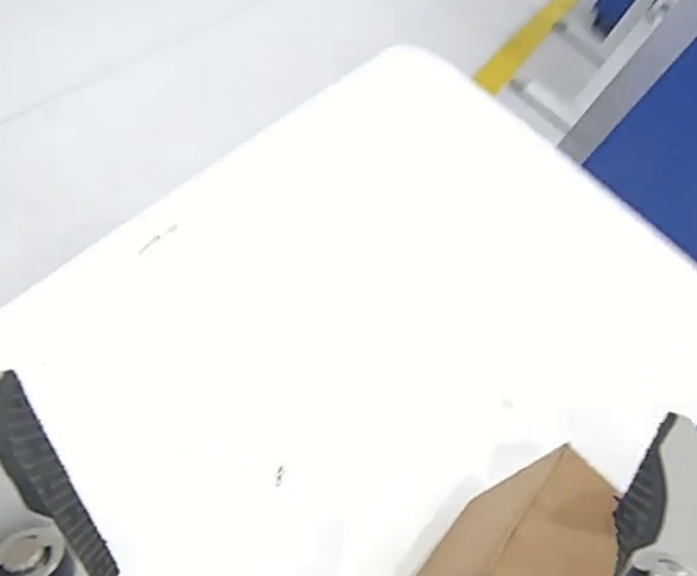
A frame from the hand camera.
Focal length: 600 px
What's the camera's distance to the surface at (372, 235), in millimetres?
407 mm

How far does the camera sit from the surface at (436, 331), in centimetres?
37.7 cm

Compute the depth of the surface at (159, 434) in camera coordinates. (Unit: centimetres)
26.6 cm

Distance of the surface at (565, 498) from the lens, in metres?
0.240 m

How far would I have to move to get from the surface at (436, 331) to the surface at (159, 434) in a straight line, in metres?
0.185 m

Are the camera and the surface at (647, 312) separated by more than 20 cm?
yes

